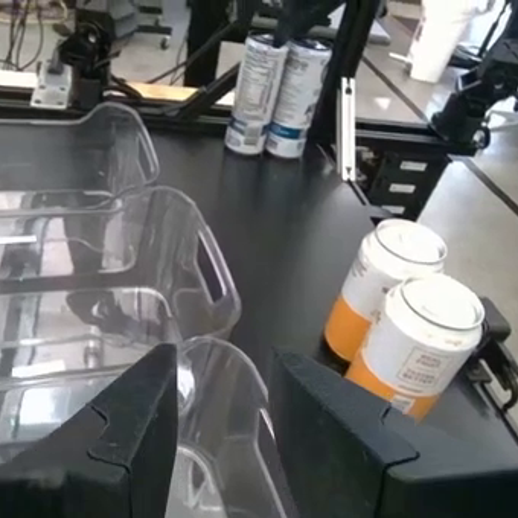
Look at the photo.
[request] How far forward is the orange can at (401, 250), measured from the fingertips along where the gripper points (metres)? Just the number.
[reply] 0.254
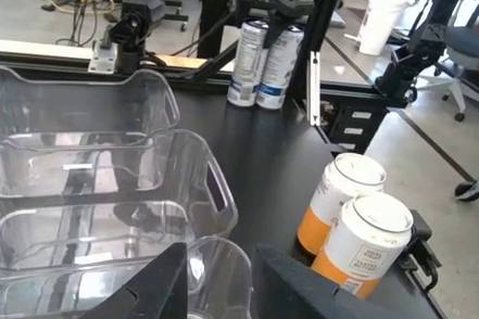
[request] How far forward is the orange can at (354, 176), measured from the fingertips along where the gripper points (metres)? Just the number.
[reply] 0.252
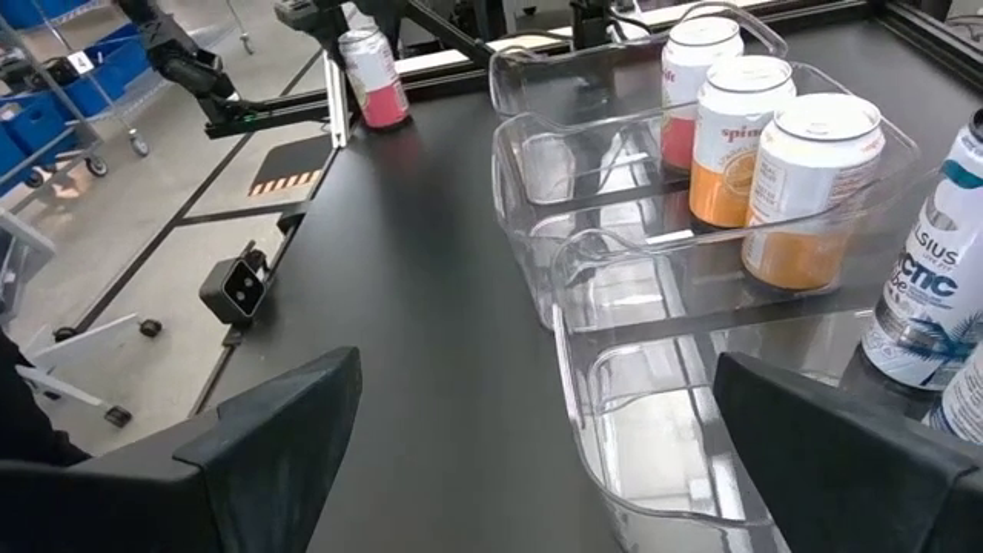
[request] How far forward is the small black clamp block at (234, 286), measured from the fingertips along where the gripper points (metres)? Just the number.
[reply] 0.324
